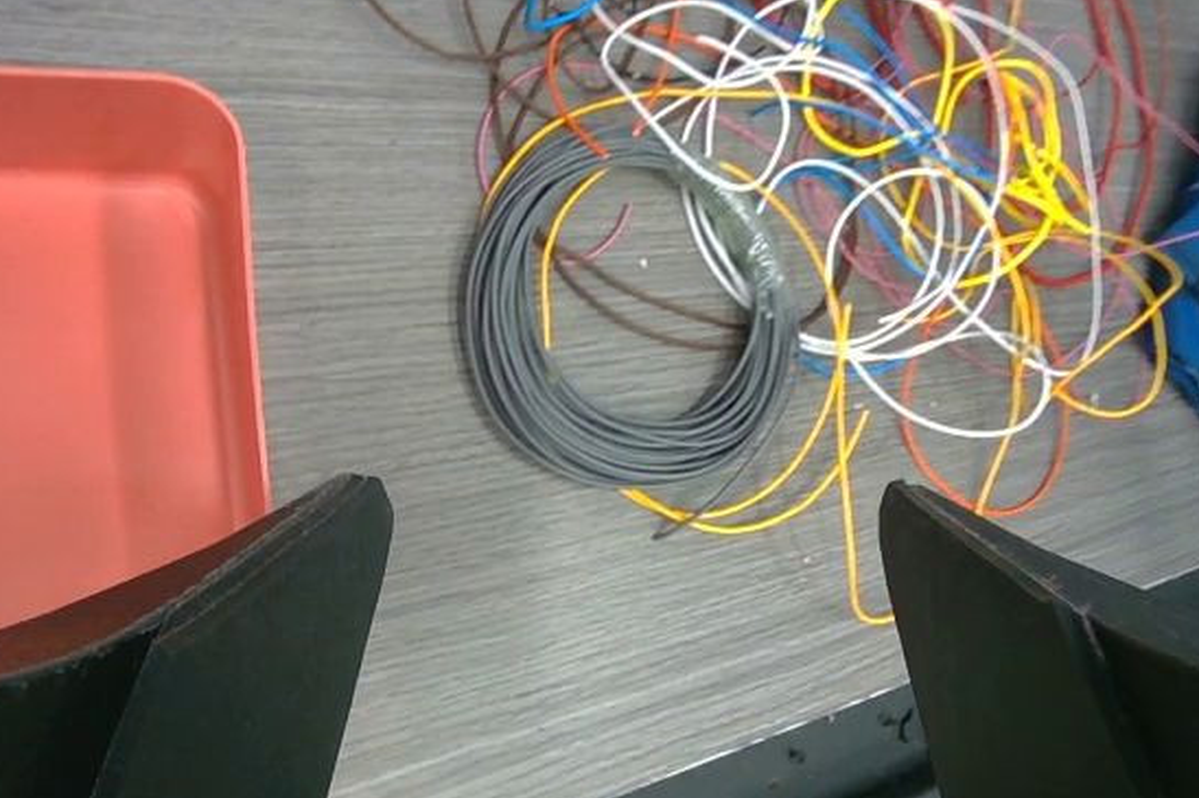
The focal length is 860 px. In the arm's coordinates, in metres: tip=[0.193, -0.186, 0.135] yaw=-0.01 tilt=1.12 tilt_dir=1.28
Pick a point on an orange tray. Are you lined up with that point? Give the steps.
Orange tray: at (82, 307)
Where the gripper would land if it went straight down: (436, 520)
Error right in the image ≈ -0.094 m
Error up in the image ≈ 0.053 m
Image right, in the arm's axes = (cos(yaw), sin(yaw)) = (cos(-0.01), sin(-0.01)) = (1.000, -0.010)
Image up, in the arm's axes = (-sin(yaw), cos(yaw)) = (0.010, 1.000)
Move = error right × image right + error up × image up = -0.094 × (1.000, -0.010) + 0.053 × (0.010, 1.000) = (-0.093, 0.054) m
Goal = tip + move = (0.193, -0.186) + (-0.093, 0.054) = (0.100, -0.132) m
Length of the move = √((-0.093)² + 0.054²) = 0.108 m
Lined up (within 0.02 m)? 0.108 ≥ 0.02, so no
